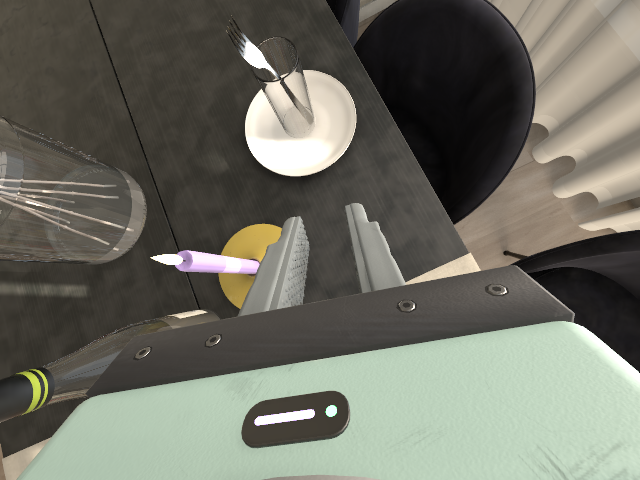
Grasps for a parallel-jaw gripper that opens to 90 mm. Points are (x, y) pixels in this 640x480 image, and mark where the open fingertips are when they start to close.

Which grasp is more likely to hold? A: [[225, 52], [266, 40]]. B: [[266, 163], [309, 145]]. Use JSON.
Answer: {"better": "A", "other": "slips"}

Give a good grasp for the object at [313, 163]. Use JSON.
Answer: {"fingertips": [[253, 92], [310, 65]]}

